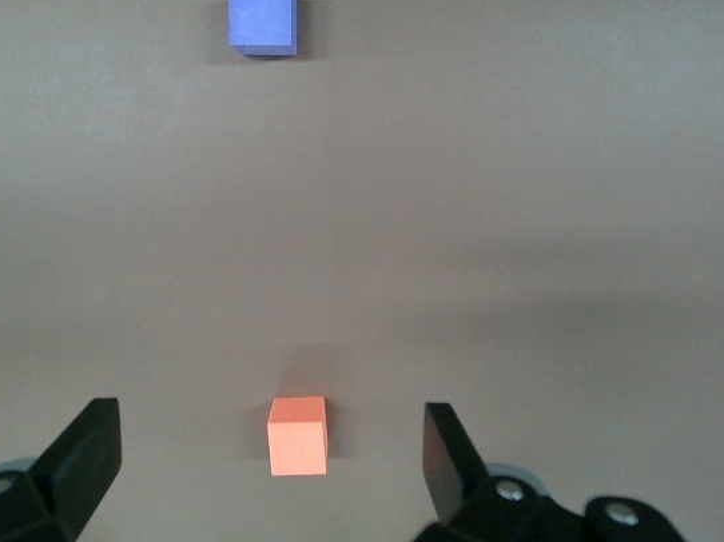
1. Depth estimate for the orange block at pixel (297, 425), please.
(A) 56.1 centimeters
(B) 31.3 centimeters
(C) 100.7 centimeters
A
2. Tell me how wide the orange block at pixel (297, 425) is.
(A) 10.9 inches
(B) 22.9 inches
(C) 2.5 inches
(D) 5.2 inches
C
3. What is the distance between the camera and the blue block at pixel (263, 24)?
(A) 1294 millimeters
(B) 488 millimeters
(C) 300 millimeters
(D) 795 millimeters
B
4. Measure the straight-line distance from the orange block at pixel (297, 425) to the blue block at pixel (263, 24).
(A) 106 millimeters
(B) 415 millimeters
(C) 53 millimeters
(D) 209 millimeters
B
